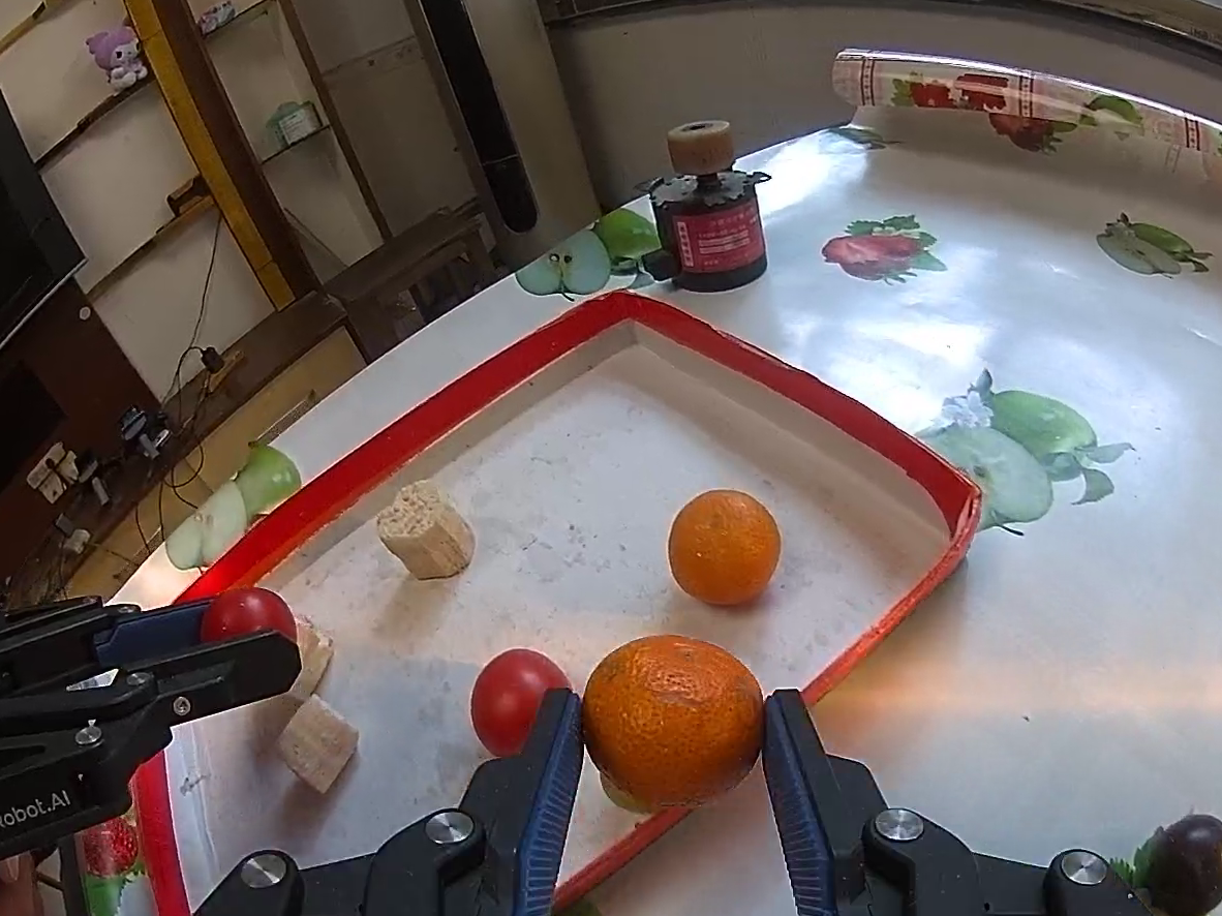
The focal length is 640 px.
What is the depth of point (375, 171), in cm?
158.0
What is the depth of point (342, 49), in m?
1.327
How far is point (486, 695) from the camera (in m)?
0.171
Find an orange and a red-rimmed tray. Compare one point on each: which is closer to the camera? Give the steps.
Orange: at (671, 709), depth ≈ 11.1 cm
Red-rimmed tray: at (637, 341), depth ≈ 30.5 cm
Comparison: 11.1 < 30.5
Answer: orange
